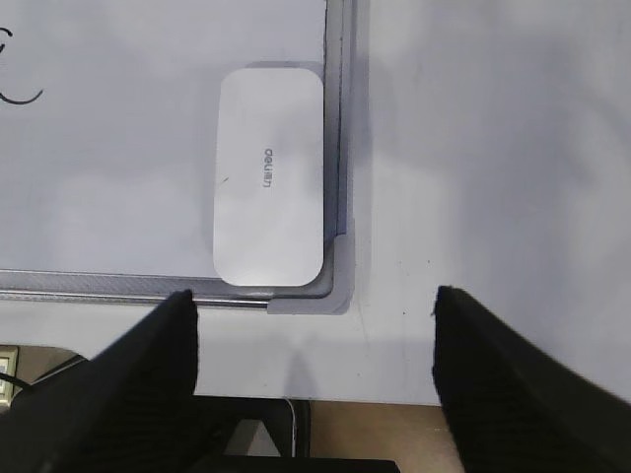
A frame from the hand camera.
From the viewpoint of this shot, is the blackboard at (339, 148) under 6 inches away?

no

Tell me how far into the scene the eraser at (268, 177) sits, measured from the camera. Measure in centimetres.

Around 27.0 centimetres.

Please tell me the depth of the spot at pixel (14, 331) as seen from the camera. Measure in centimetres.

Roughly 29.6 centimetres from the viewpoint.

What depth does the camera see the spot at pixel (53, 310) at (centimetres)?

Estimated at 29.6 centimetres.

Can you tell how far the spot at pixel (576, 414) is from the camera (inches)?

I'd estimate 2.7 inches.

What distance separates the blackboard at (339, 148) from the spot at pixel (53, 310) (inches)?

Looks like 7.9 inches.

